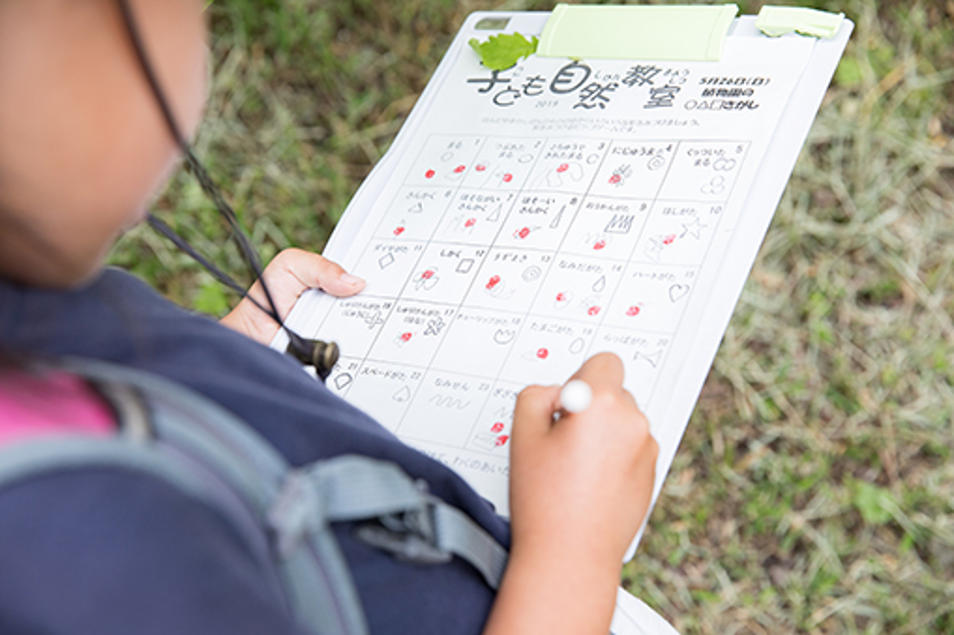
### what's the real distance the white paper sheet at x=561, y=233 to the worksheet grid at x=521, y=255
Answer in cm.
2.4 centimeters

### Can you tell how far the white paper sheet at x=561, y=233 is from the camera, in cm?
66.1 centimeters

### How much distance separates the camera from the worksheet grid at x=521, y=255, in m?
0.663 meters

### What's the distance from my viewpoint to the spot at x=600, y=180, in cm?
66.9 centimeters

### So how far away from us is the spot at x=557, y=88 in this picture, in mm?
710 millimeters

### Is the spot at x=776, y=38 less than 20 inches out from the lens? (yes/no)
No

